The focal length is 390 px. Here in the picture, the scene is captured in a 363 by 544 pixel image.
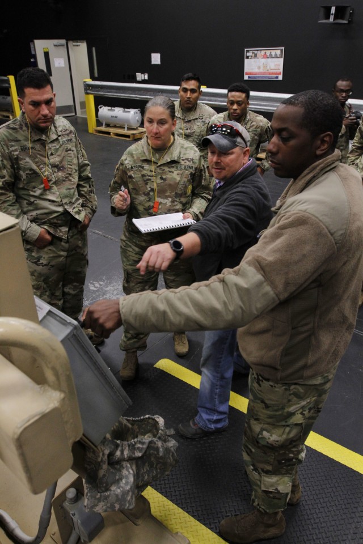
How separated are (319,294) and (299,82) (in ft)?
27.0

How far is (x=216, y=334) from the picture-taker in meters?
2.12

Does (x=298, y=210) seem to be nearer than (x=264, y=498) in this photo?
Yes

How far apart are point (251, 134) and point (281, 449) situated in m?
3.77

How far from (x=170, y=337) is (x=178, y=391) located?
0.63 metres

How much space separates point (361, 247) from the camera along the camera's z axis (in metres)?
1.24

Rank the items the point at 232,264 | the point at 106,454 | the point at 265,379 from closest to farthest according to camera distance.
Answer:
the point at 106,454 → the point at 265,379 → the point at 232,264

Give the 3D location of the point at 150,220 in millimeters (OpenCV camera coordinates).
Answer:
(-202, -340, 2541)

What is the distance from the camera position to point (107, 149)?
8.64 meters

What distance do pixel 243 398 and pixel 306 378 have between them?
1300mm

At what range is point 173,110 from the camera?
8.42ft

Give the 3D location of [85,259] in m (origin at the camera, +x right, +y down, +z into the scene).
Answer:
(-0.74, -0.09, 3.02)

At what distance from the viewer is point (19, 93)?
255 centimetres

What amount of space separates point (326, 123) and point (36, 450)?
1.19 meters

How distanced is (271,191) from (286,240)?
5496 millimetres

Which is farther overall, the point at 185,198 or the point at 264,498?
the point at 185,198

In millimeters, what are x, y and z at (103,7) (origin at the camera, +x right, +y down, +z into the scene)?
(-2129, -7240, 10602)

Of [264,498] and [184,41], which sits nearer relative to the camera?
[264,498]

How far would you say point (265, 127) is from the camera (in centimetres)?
455

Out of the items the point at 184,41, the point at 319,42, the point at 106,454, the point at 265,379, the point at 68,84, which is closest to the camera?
the point at 106,454

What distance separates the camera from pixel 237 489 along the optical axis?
6.90 ft

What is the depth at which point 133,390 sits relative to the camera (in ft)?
8.91

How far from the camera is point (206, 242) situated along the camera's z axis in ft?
5.67
